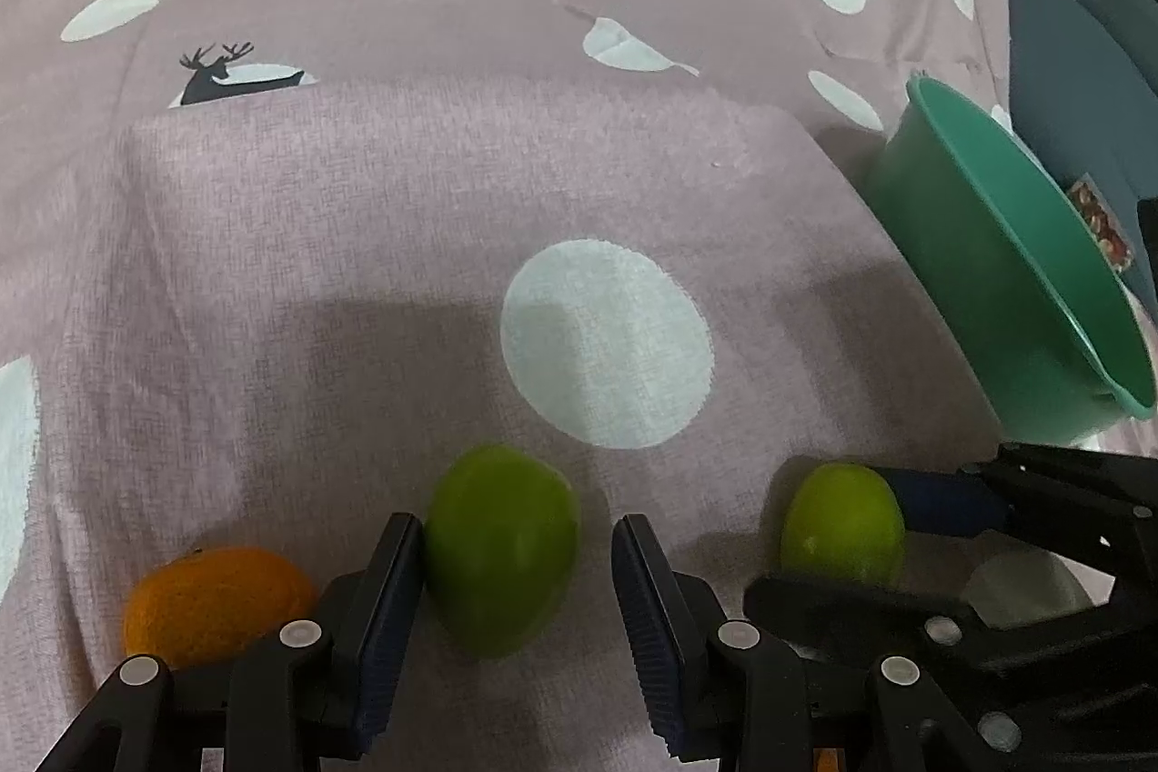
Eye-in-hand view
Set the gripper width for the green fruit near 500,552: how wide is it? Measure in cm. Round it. 3 cm
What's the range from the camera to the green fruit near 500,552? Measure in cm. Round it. 11 cm
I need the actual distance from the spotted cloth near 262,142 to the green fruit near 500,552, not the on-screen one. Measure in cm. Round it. 15 cm
